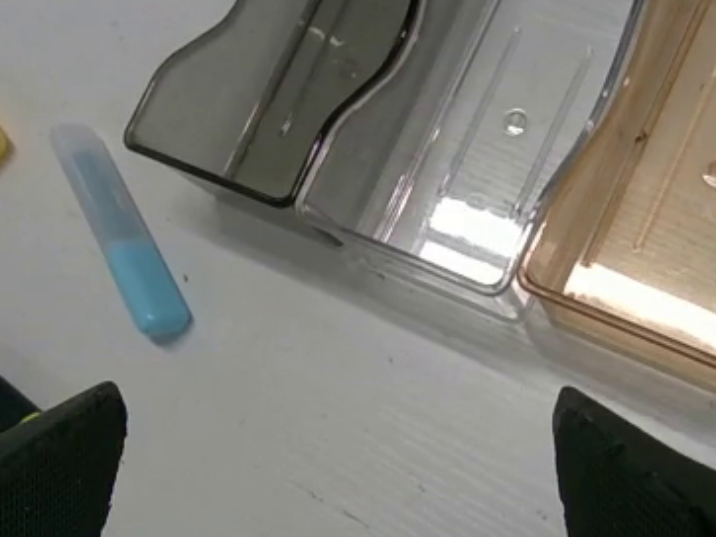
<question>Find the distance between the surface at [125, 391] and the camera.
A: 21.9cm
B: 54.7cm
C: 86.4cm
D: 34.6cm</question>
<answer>D</answer>
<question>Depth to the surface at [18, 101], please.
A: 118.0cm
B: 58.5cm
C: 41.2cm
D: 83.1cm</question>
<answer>C</answer>
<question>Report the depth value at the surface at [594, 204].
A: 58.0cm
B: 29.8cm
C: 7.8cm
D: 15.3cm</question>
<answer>B</answer>
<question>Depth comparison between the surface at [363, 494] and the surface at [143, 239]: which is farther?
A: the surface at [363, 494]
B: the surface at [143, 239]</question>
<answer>B</answer>
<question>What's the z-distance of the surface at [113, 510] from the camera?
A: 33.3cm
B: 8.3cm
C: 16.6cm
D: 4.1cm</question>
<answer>A</answer>
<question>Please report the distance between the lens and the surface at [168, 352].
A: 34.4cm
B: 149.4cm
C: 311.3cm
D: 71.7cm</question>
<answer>A</answer>
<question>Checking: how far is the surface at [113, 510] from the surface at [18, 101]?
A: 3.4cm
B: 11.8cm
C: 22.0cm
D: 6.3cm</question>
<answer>C</answer>
